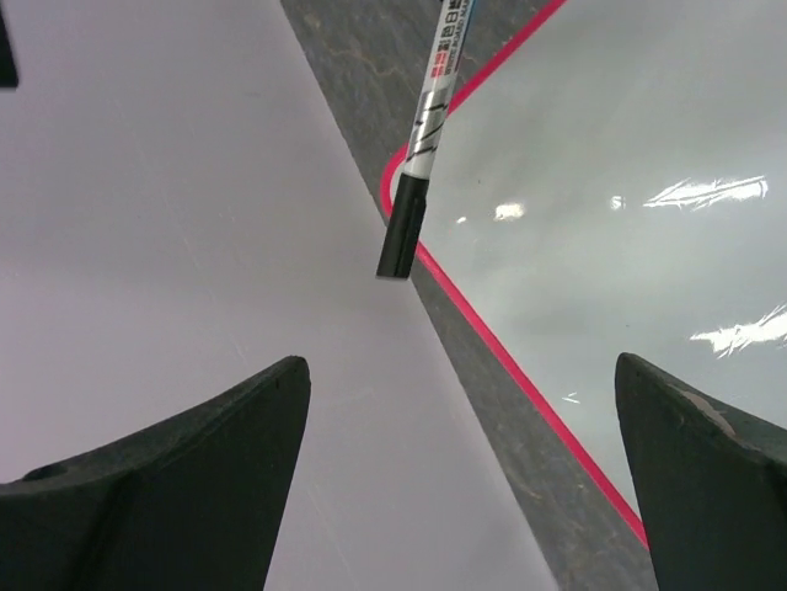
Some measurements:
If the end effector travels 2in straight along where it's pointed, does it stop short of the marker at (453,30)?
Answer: Yes.
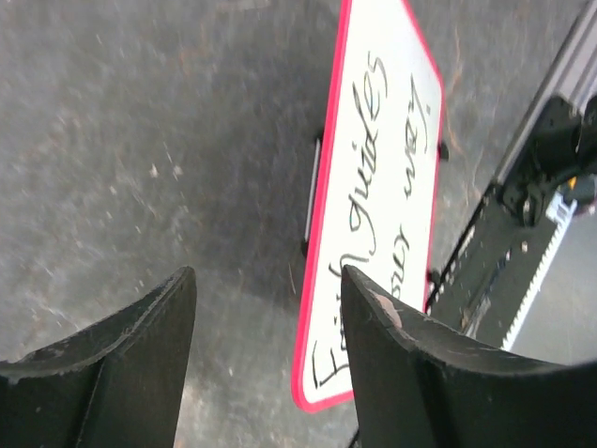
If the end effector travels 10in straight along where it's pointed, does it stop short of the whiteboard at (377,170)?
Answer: No.
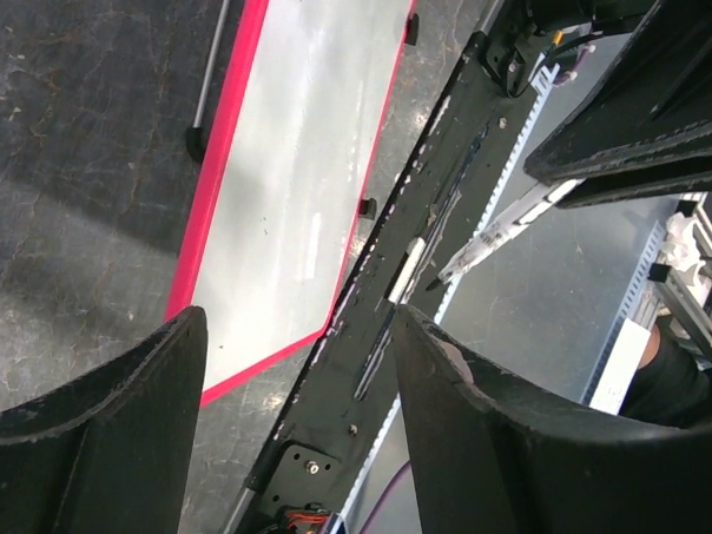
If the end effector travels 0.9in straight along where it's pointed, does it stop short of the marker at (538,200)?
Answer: Yes.
